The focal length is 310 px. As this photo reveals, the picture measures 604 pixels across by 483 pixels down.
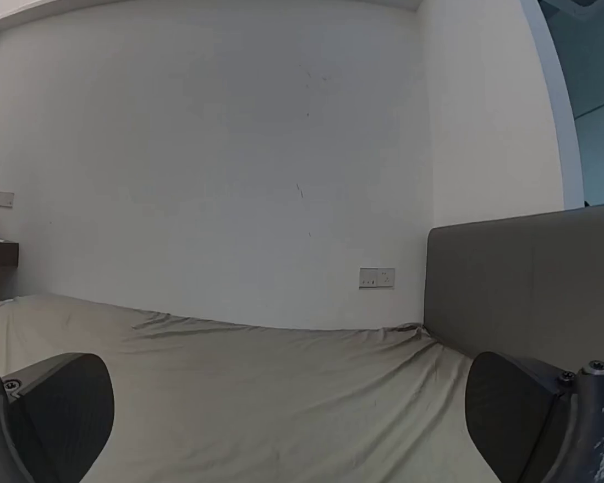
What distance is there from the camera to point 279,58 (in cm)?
146.4

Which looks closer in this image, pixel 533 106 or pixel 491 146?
pixel 533 106

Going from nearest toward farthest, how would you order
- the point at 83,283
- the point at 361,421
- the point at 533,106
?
the point at 361,421
the point at 533,106
the point at 83,283

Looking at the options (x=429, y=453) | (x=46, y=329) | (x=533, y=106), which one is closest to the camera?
(x=429, y=453)

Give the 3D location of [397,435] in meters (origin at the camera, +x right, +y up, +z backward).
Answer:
(0.207, -0.426, -0.582)

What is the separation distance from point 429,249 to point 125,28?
2162mm

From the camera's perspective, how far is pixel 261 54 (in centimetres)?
145.9

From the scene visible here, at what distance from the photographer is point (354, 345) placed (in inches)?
48.44

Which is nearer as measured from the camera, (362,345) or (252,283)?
(362,345)

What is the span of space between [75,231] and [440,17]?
7.423 feet

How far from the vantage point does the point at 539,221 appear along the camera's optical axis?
70.5 cm

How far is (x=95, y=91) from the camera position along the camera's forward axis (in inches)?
54.71

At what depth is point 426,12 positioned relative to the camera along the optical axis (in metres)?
1.395

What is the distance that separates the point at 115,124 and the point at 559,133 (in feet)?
6.351

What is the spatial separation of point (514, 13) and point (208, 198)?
152.1 centimetres

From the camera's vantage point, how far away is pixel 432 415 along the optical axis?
25.72 inches

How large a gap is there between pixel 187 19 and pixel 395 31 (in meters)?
1.251

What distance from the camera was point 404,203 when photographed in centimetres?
149.6

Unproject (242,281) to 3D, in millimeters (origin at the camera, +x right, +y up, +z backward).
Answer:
(-275, -192, -1440)

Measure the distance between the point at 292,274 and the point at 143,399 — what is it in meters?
0.913

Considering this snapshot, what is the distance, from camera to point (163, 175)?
142.0 cm

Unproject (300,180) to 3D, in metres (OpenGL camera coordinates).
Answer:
(-0.006, 0.288, -1.464)

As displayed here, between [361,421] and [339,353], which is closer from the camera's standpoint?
[361,421]
